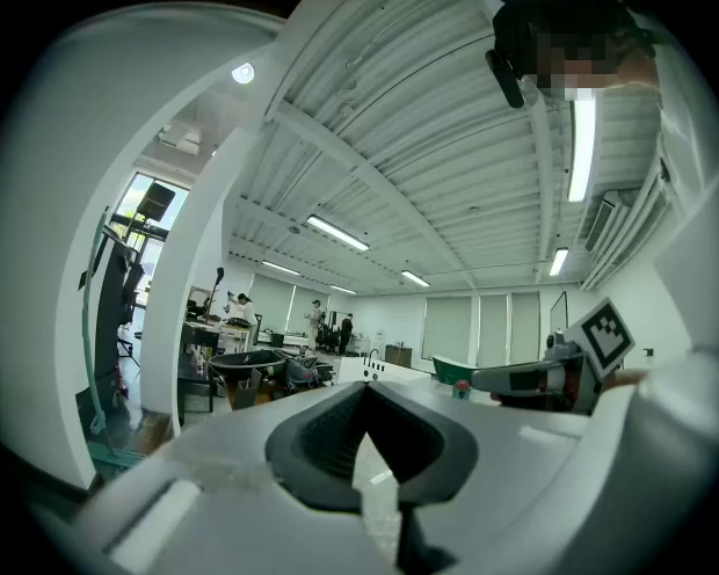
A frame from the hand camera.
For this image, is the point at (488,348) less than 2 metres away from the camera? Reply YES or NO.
NO
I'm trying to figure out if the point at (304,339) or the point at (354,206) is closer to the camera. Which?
the point at (354,206)
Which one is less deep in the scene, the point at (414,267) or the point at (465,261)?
the point at (465,261)
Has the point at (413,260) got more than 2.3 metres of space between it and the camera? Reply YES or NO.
YES
